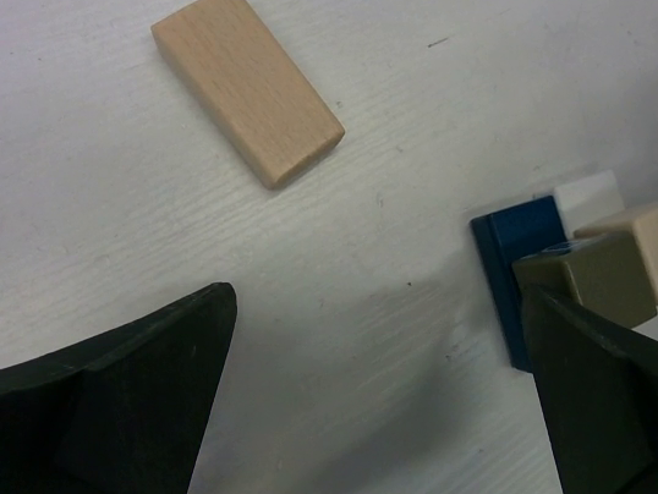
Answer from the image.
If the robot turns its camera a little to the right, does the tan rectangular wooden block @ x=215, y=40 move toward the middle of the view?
No
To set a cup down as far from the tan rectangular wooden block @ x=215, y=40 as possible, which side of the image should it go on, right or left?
Right
